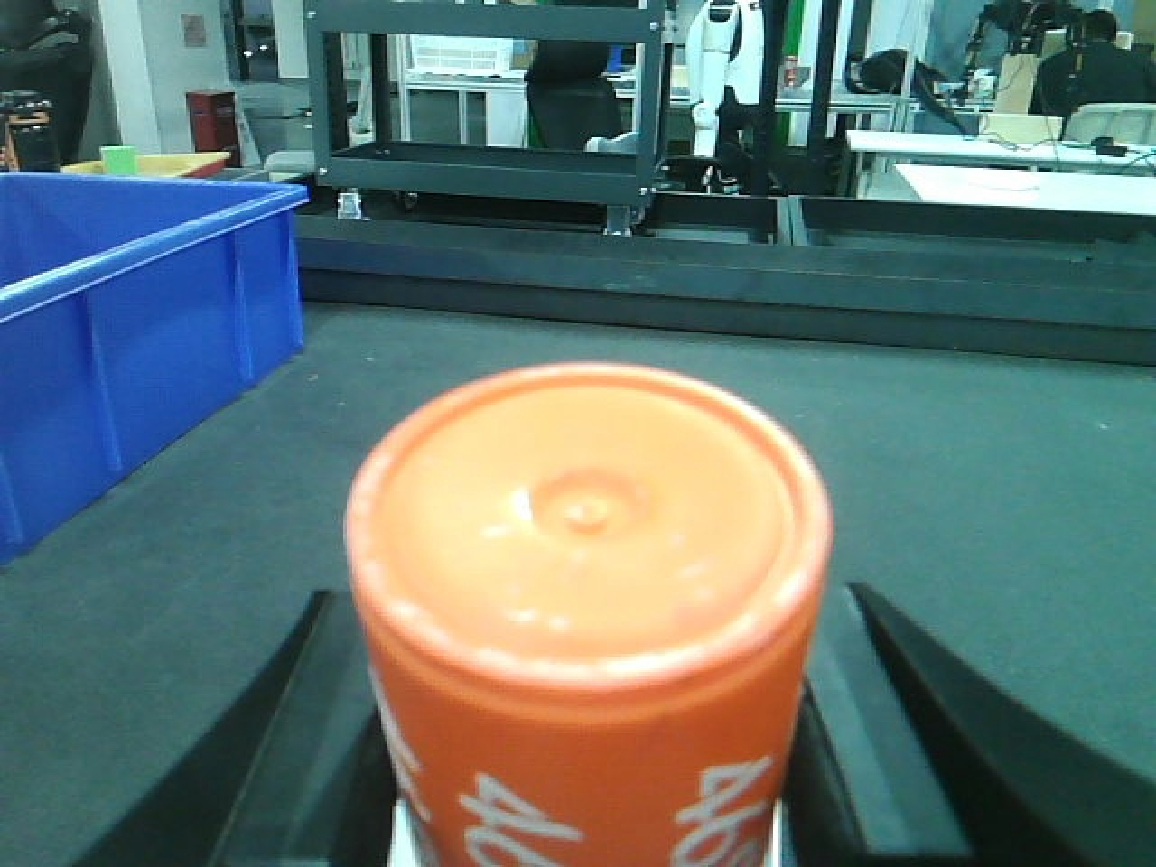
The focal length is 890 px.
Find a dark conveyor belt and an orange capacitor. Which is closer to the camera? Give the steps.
Dark conveyor belt: at (1014, 526), depth ≈ 65.4 cm
Orange capacitor: at (589, 562), depth ≈ 8.5 cm
Comparison: 8.5 < 65.4
Closer to the camera: orange capacitor
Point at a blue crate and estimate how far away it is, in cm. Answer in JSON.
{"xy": [127, 344], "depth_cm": 66.8}
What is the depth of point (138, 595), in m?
0.56
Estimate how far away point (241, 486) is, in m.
0.69
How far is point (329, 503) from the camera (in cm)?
66.7
